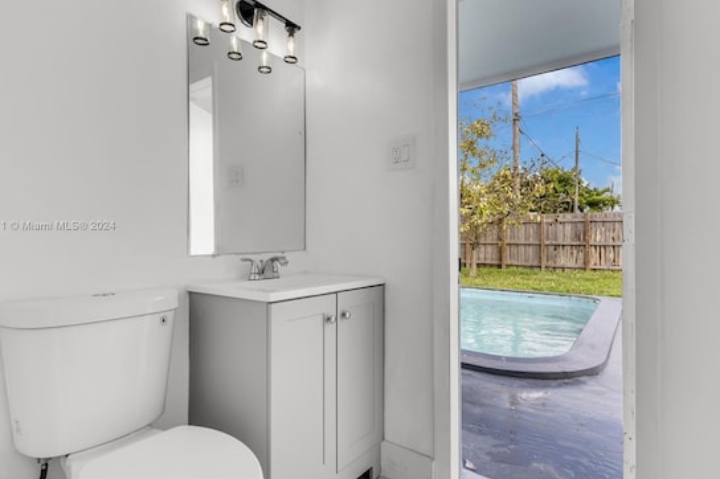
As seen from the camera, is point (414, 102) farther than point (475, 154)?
No

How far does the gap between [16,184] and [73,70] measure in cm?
37

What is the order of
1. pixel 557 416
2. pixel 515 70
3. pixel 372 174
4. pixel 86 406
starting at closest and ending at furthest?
pixel 86 406 → pixel 372 174 → pixel 557 416 → pixel 515 70

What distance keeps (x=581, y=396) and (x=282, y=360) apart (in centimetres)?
202

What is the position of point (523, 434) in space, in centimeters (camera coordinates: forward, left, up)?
(197, -79, -93)

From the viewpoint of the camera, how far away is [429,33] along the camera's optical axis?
1.50 m

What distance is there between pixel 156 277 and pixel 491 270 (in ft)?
16.6

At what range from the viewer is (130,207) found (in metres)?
1.33

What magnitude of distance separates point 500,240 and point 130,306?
5.16 m

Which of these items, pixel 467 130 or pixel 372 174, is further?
pixel 467 130

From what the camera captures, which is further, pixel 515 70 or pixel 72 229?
pixel 515 70

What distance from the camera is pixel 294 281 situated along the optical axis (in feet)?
5.50

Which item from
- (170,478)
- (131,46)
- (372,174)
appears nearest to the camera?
(170,478)

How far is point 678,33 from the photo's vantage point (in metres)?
1.02

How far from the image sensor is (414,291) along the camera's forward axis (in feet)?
5.16

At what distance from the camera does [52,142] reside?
1.17m

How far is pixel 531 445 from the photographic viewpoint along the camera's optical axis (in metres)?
1.86

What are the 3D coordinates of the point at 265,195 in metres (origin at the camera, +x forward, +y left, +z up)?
(1.75, 0.40, 0.19)

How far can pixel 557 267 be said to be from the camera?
5395 millimetres

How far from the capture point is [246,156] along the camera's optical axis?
1679 millimetres

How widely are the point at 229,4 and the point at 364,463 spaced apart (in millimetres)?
1811

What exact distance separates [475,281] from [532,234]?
102 cm

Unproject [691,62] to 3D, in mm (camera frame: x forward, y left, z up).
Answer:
(1002, -845, 450)
